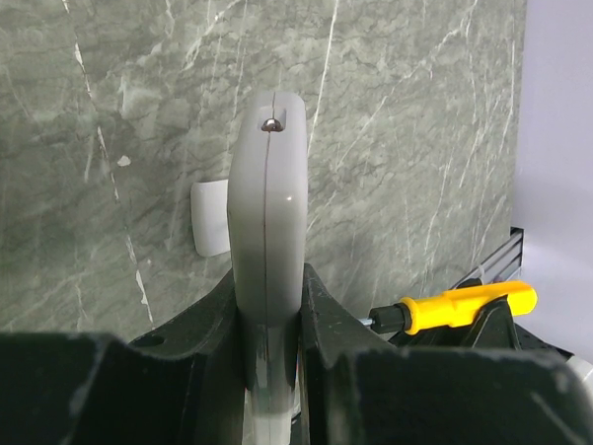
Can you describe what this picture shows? A dark gripper at the bottom of the view is around a long, rounded light grey object above a grey marbled surface, with a small white item partly hidden behind it and a yellow-handled tool at the right.
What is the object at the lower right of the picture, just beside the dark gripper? It looks like a screwdriver with a yellow handle and a black collar.
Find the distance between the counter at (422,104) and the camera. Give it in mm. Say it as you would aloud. Four hundred five millimetres
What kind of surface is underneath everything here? It is a grey-green, marble-patterned surface with white veins, like a countertop.
